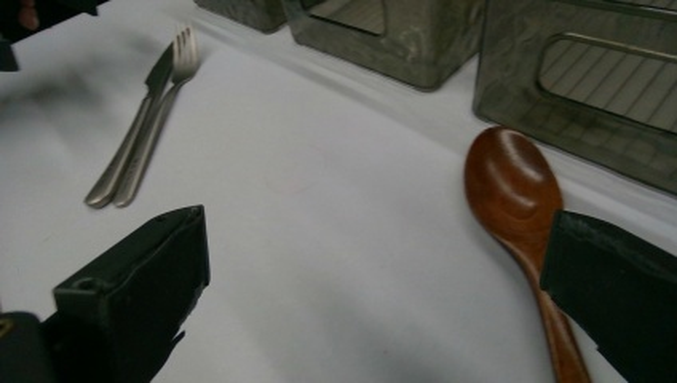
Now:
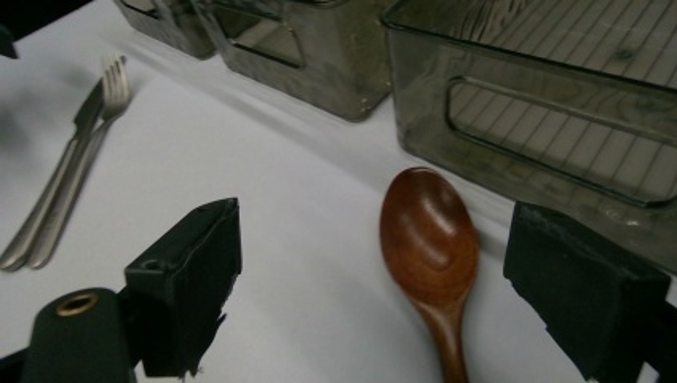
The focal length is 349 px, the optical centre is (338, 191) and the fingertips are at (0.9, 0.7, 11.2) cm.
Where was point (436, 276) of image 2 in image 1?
[520, 223]
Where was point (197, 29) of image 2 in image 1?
[267, 2]
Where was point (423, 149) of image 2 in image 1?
[499, 115]
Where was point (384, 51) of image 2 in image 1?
[463, 21]
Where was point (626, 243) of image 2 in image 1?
out of view
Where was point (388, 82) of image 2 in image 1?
[465, 50]
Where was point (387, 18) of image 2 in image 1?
out of view
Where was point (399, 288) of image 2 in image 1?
[485, 229]
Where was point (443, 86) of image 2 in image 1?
[539, 45]
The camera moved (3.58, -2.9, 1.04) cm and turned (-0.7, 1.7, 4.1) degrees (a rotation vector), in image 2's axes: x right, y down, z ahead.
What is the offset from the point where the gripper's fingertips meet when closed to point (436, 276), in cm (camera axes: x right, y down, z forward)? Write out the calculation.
Match in image 1: (520, 223)
Lens distortion: small
Corrected for the turn = (520, 223) rotated by (0.7, -1.7, -4.1) degrees = (509, 206)
Shift in x = 509 - 436 = 73 px
Pixels from centre = 509 - 338 = 171 px
Depth = (focal length * move right - pixels from centre * move ahead) / shift = (349 * 3.58 - 171 * 1.04) / 73 = (1249.42 - 177.84) / 73 = 1071.58 / 73 = 14.7 cm
Right of the camera = (x - centre x) * depth / focal length = (436 - 338) * 14.7 / 349 = 4.1 cm
Down from the camera = (y - centre y) * depth / focal length = (276 - 191) * 14.7 / 349 = 3.6 cm
Offset = (right, down, depth) - fingertips = (4.1, 3.6, 14.7) - (0.9, 0.7, 11.2) = (3.2, 2.9, 3.5) cm
Between the fingers? no
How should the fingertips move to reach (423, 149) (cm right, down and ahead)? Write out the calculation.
Match in image 1: (499, 115)
Lens distortion: small
Corrected for the turn = (499, 115) rotated by (0.7, -1.7, -4.1) degrees = (481, 101)
Shift in x = 481 - 423 = 58 px
Pixels from centre = 481 - 338 = 143 px
Depth = (focal length * move right - pixels from centre * move ahead) / shift = (349 * 3.58 - 143 * 1.04) / 58 = (1249.42 - 148.72) / 58 = 1100.7 / 58 = 19.0 cm
Right of the camera = (x - centre x) * depth / focal length = (423 - 338) * 19.0 / 349 = 4.6 cm
Down from the camera = (y - centre y) * depth / focal length = (149 - 191) * 19.0 / 349 = -2.3 cm
Offset = (right, down, depth) - fingertips = (4.6, -2.3, 19.0) - (0.9, 0.7, 11.2) = (3.7, -3.0, 7.8) cm
Between the fingers? no
